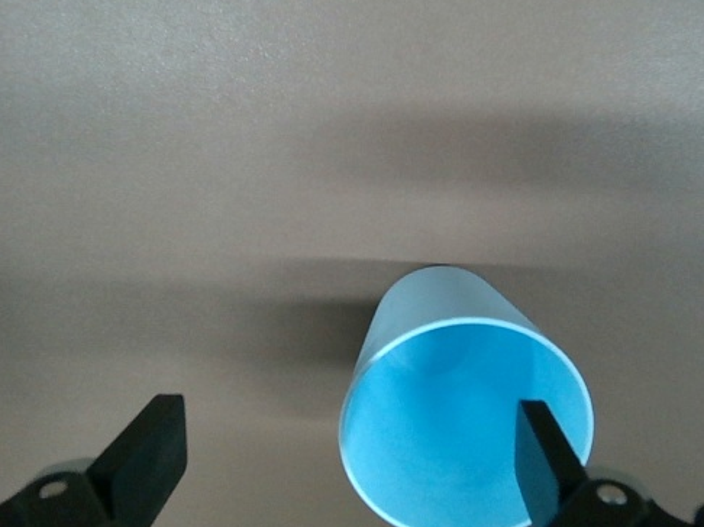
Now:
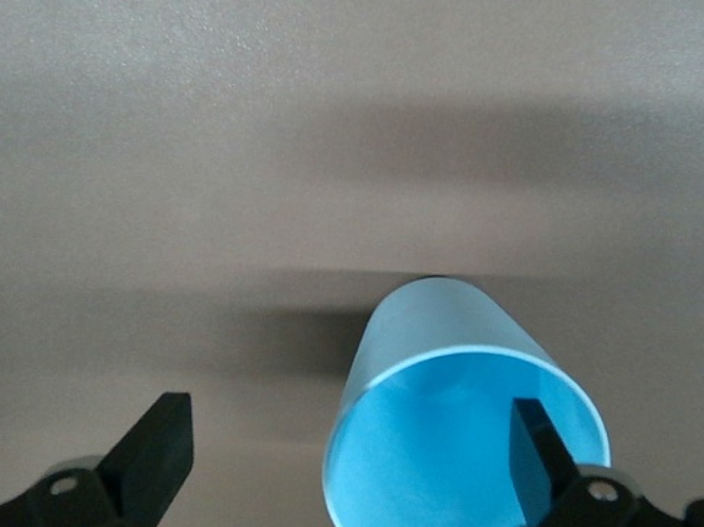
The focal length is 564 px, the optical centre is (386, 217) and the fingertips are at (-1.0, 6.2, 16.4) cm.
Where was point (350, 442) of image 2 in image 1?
[362, 409]
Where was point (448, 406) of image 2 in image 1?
[451, 384]
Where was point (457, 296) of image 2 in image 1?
[459, 283]
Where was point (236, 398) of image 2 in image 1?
[255, 378]
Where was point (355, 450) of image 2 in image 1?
[367, 416]
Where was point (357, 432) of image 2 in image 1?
[368, 402]
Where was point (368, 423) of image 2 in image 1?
[378, 396]
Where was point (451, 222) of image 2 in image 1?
[454, 215]
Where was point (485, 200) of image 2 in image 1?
[485, 195]
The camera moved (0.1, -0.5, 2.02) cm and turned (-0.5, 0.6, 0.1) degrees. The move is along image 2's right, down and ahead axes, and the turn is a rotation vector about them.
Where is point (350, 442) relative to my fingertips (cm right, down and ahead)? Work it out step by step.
In image 1: (362, 409)
Lens distortion: small
With the camera's turn undone = (362, 409) rotated by (0.5, -0.6, -0.1) degrees = (356, 404)
Shift in y = 404 - 442 = -38 px
Pixels from centre = 404 - 217 = 187 px
Depth = (focal length * move down - pixels from centre * move ahead) / shift = (564 * (-0.5) - 187 * 2.02) / (-38) = (-282 - 377.74) / (-38) = -659.74 / (-38) = 17.4 cm
Right of the camera = (x - centre x) * depth / focal length = (350 - 386) * 17.4 / 564 = -1.1 cm
Down from the camera = (y - centre y) * depth / focal length = (442 - 217) * 17.4 / 564 = 6.9 cm
Offset = (right, down, depth) - fingertips = (-1.1, 6.9, 17.4) - (-1.0, 6.2, 16.4) = (-0.1, 0.7, 1.0) cm
Between the fingers? maybe
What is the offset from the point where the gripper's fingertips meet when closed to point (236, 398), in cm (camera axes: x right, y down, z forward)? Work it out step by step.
In image 1: (255, 378)
Lens distortion: small
With the camera's turn undone = (255, 378) rotated by (0.5, -0.6, -0.1) degrees = (249, 373)
Shift in y = 373 - 398 = -25 px
Pixels from centre = 373 - 217 = 156 px
Depth = (focal length * move down - pixels from centre * move ahead) / shift = (564 * (-0.5) - 156 * 2.02) / (-25) = (-282 - 315.12) / (-25) = -597.12 / (-25) = 23.9 cm
Right of the camera = (x - centre x) * depth / focal length = (236 - 386) * 23.9 / 564 = -6.4 cm
Down from the camera = (y - centre y) * depth / focal length = (398 - 217) * 23.9 / 564 = 7.7 cm
Offset = (right, down, depth) - fingertips = (-6.4, 7.7, 23.9) - (-1.0, 6.2, 16.4) = (-5.4, 1.5, 7.5) cm
Between the fingers? no
